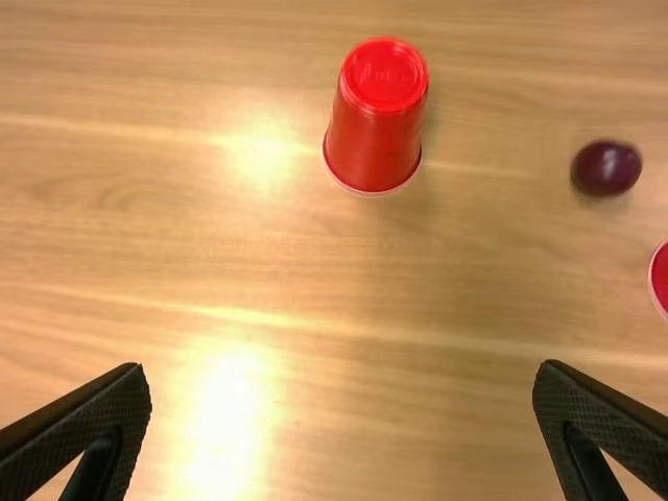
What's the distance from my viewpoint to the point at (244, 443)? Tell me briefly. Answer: Depth: 0.334 m.
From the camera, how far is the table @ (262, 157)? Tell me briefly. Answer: I'd estimate 0.391 m.
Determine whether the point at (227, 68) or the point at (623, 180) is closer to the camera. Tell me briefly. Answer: It's the point at (623, 180).
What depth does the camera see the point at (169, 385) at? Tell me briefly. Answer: 0.344 m.
